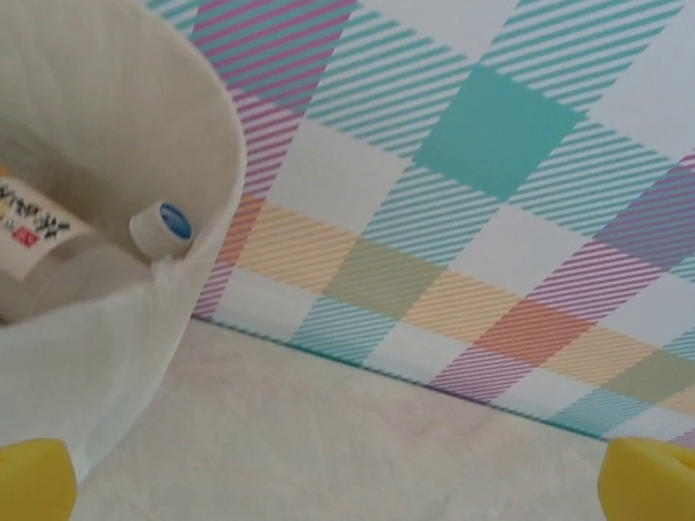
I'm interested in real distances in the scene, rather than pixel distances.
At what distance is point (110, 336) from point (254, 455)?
330mm

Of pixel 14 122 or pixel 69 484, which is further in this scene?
pixel 14 122

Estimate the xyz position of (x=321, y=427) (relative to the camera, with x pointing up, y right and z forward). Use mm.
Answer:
(-164, -26, 515)

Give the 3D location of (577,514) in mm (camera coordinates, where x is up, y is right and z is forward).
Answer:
(-283, 256, 585)

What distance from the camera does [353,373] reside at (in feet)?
1.879

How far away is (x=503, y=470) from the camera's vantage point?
57.9 cm

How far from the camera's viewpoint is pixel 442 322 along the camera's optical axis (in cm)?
54.2

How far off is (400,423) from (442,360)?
8.4 centimetres

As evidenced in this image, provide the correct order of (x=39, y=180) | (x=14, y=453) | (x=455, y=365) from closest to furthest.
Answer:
1. (x=14, y=453)
2. (x=39, y=180)
3. (x=455, y=365)

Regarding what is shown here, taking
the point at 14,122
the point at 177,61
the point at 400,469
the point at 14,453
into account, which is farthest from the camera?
the point at 400,469

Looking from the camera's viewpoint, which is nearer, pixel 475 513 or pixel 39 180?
pixel 39 180

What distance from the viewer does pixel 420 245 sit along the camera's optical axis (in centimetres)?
46.4

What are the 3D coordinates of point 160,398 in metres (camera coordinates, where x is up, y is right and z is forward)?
(-0.123, -0.167, 0.462)

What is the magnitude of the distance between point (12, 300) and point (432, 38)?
0.278 metres

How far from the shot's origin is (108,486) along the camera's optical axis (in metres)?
0.400

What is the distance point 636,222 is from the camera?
436mm

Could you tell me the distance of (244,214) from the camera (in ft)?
1.467

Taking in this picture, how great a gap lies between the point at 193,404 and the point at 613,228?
0.395 metres

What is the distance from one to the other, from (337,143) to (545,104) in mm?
147

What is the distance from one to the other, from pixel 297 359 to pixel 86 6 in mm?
371

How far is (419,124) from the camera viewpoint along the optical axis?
0.379m

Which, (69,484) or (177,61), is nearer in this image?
(69,484)

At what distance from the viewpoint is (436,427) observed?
577 mm
